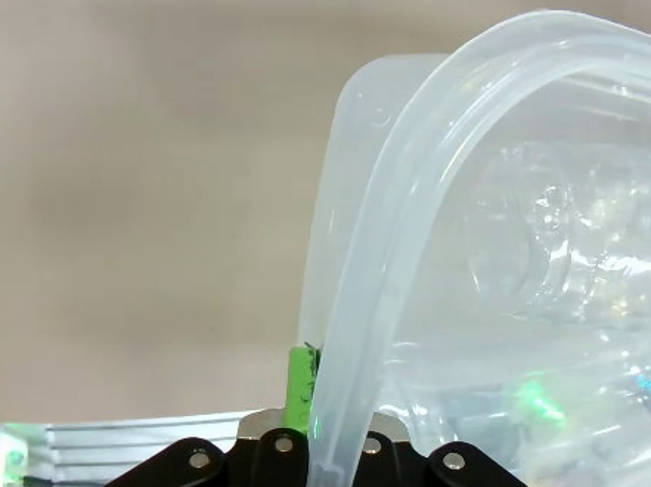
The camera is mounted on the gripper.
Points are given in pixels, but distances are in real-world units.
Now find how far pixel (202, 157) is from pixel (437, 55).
16.1 centimeters
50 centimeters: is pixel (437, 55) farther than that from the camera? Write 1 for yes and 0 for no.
0
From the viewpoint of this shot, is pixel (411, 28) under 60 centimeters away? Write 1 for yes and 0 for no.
1
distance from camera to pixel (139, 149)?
29.3 centimeters
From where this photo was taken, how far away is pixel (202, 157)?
30.7 centimeters
